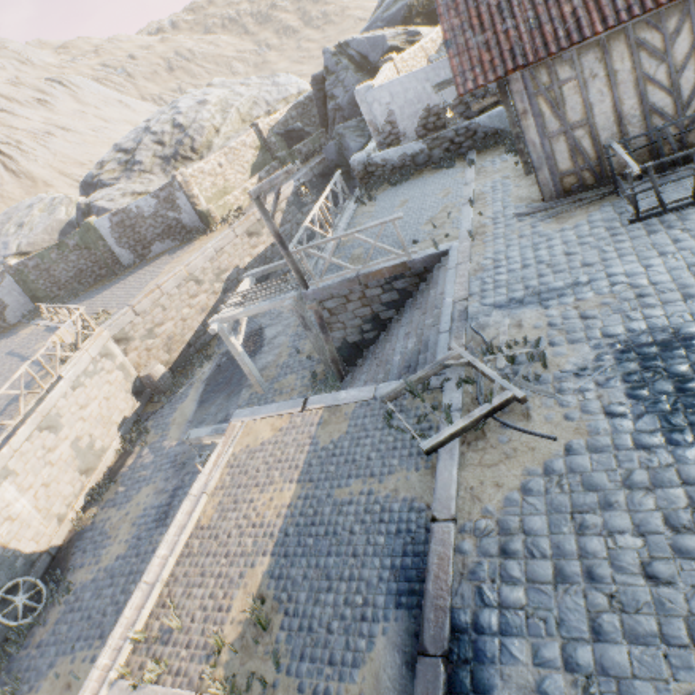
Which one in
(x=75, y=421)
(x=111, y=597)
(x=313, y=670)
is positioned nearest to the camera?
(x=313, y=670)

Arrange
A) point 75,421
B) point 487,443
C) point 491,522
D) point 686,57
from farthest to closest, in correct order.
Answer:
1. point 75,421
2. point 686,57
3. point 487,443
4. point 491,522

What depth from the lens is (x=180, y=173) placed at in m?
23.9

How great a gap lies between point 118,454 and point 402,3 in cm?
2712

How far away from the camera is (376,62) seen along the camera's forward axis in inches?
963

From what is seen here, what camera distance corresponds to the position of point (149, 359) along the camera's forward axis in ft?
67.1

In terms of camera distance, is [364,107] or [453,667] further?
[364,107]

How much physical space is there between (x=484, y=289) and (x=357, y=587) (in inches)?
230

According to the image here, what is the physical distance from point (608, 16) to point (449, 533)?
29.7ft

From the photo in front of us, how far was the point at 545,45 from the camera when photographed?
9407 mm

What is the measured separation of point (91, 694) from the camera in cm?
628

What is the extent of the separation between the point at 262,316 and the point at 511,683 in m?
18.4

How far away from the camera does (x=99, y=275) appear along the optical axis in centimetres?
2739

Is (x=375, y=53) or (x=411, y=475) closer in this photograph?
(x=411, y=475)

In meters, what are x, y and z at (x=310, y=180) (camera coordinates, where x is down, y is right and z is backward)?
(-8.83, -2.04, -25.86)

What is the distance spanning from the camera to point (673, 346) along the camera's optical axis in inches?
270

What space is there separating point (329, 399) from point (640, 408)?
4.62 metres

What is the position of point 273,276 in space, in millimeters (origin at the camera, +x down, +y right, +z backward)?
(-3554, -3732, -24553)

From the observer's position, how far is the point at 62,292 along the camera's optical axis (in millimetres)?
28146

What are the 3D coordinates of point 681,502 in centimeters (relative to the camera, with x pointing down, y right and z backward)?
(144, 314, -534)

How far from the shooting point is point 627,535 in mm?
5290

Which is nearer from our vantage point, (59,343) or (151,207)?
(59,343)

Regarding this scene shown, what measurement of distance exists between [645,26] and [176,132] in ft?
97.8
